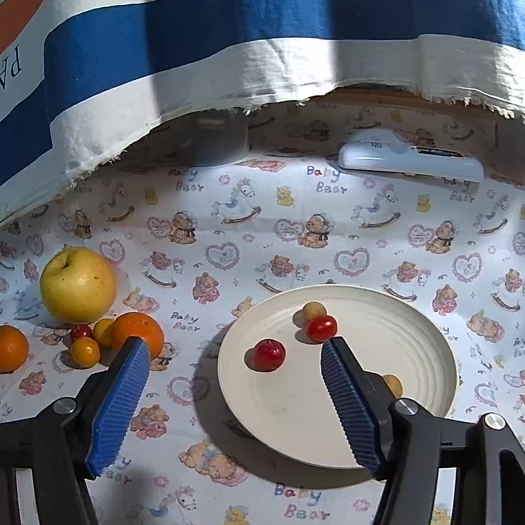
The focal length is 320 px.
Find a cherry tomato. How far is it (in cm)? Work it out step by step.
Position in the image: (322, 328)
Endpoints: (307, 336), (336, 321)
Size in the image = √((336 − 307)² + (336 − 321)²) = 33 px
Actual size ≈ 2.9 cm
Distance = focal length × actual size / size in the image = 320 × 2.9 / 33 = 28.1 cm
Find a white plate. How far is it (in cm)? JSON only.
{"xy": [287, 409], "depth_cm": 22.1}
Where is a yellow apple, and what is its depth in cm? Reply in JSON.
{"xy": [76, 283], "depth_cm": 29.3}
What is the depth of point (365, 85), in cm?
35.4
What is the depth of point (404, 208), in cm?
26.7
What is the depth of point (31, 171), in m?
0.265
